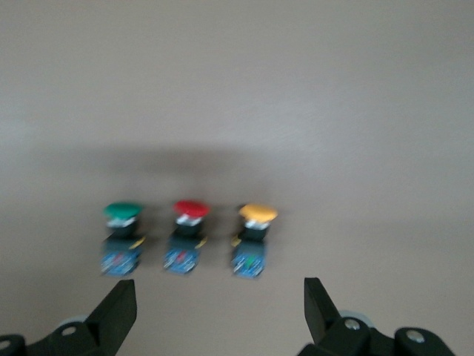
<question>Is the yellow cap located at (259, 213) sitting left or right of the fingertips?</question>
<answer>right</answer>
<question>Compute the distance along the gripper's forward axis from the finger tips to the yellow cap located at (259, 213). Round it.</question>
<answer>16cm</answer>
